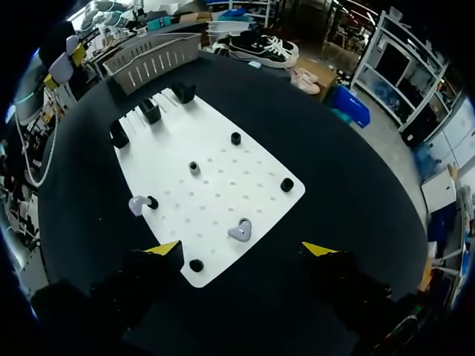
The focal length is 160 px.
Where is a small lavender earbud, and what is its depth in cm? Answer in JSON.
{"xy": [239, 231], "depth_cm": 11.6}
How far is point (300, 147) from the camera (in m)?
0.196
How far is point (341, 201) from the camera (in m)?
0.169
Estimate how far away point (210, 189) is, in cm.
16.2
